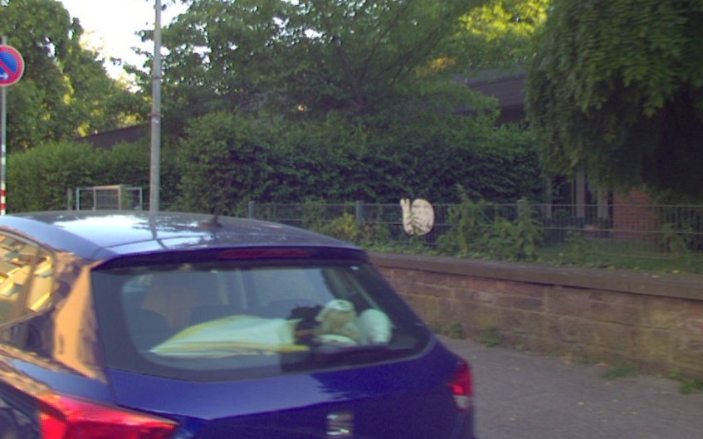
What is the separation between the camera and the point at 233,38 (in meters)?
13.6

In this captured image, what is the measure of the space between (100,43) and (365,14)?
6982 cm

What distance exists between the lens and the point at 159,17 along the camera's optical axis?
12356 mm

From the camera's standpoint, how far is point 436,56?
14245 mm

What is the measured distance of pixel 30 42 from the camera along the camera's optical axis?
30.2 meters

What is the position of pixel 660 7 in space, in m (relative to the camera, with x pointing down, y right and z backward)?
(-1.35, 1.98, -5.56)

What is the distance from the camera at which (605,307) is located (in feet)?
20.6

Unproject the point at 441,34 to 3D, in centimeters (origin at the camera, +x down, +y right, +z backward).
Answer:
(-306, 150, -1422)

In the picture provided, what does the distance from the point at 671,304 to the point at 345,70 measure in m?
9.40

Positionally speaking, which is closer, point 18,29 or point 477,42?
point 477,42

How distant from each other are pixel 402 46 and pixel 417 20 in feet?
9.53

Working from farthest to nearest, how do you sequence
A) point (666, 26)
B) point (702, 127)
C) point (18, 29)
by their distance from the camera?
point (18, 29) → point (702, 127) → point (666, 26)

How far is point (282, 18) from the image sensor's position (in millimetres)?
13737

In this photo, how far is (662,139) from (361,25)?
20.8ft

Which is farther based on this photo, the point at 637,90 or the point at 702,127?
the point at 702,127

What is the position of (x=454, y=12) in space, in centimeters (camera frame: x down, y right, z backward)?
(-325, 162, -1350)

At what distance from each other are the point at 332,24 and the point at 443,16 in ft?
5.91

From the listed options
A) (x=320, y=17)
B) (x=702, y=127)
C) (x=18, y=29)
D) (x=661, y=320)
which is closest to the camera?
(x=661, y=320)

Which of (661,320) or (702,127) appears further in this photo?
(702,127)

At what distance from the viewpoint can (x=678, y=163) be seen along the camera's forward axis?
1015 cm

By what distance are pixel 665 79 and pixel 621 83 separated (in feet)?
1.82

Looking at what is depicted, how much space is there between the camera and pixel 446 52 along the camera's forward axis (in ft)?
46.2

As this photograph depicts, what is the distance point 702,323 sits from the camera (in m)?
5.73
